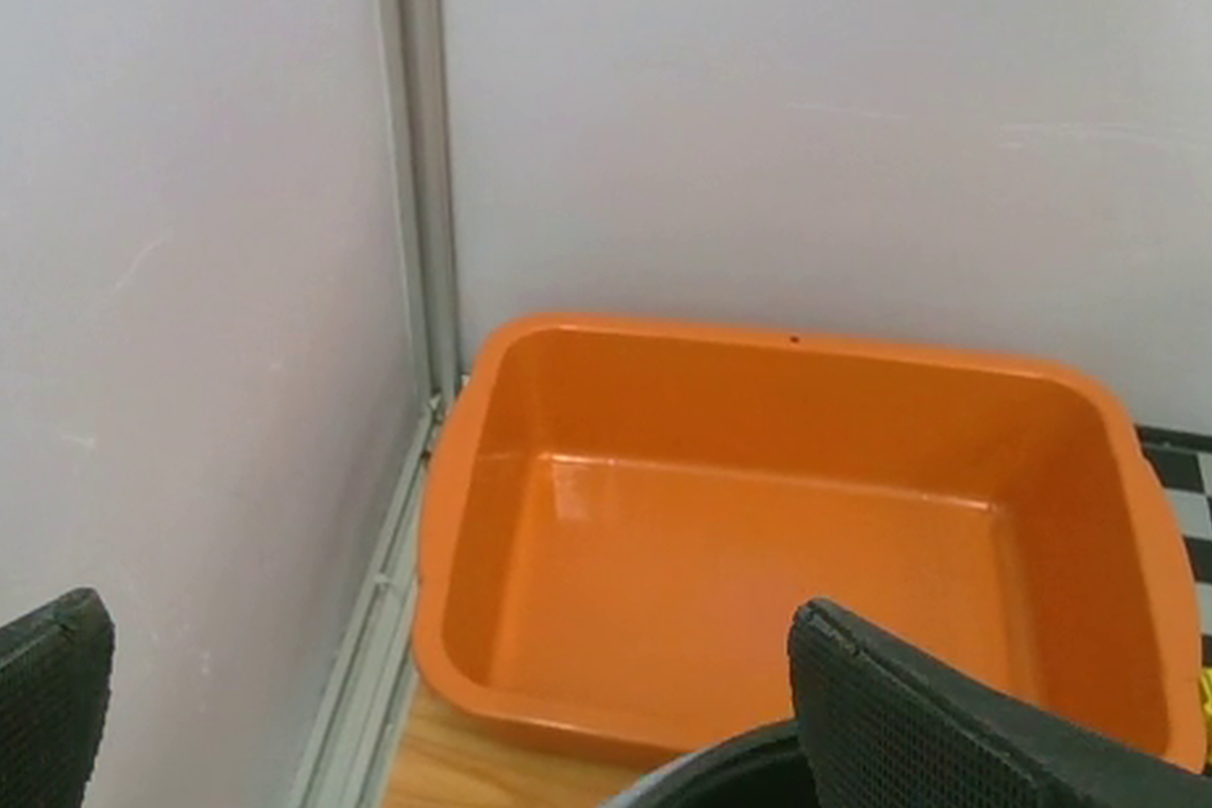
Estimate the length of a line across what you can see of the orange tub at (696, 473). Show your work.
Actual size ≈ 39.6 cm
Opposite edges: (424, 526), (1188, 573)
Size in pixels = √((1188 - 424)² + (573 - 526)²) = 765 px
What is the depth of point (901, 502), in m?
0.735
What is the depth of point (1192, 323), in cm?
67.9
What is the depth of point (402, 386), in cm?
79.3
